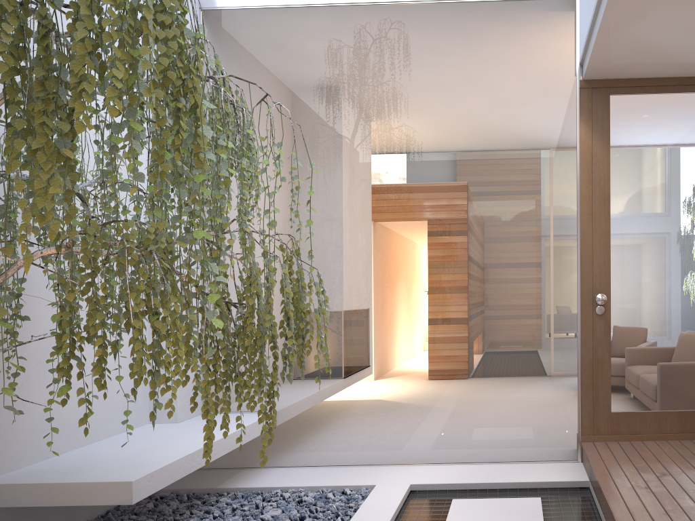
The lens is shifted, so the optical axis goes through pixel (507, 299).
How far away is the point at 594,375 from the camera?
12.7 feet

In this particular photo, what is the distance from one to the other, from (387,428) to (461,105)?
226cm

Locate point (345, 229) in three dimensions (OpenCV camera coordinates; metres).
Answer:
(-1.13, -0.48, 3.91)

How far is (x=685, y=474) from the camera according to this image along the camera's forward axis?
3.15 metres

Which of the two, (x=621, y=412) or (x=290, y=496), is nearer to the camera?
(x=290, y=496)

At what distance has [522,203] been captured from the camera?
12.8 feet

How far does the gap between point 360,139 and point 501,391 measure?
1991 mm

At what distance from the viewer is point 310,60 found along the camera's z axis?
12.8 ft

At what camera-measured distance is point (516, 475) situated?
363 cm

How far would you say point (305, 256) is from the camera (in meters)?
3.91

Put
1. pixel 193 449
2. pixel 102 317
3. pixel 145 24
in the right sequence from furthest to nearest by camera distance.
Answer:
pixel 193 449 → pixel 102 317 → pixel 145 24

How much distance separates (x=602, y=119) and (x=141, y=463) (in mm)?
3298

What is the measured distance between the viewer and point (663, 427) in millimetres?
3879

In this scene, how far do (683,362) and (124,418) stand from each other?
3527 millimetres

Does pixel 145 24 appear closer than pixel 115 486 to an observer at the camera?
Yes

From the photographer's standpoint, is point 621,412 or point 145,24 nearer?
point 145,24

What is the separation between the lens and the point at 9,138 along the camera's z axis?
1.09 meters

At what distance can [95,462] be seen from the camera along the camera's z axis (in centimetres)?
278

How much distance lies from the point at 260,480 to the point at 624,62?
349 cm

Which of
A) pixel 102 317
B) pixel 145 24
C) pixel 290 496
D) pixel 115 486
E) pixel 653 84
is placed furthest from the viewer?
pixel 653 84

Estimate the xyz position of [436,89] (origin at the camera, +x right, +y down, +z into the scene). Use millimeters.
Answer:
(-519, -1428, 3894)

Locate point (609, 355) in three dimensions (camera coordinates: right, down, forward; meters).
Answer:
(0.70, 0.38, 3.88)

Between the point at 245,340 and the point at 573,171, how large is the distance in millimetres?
2569
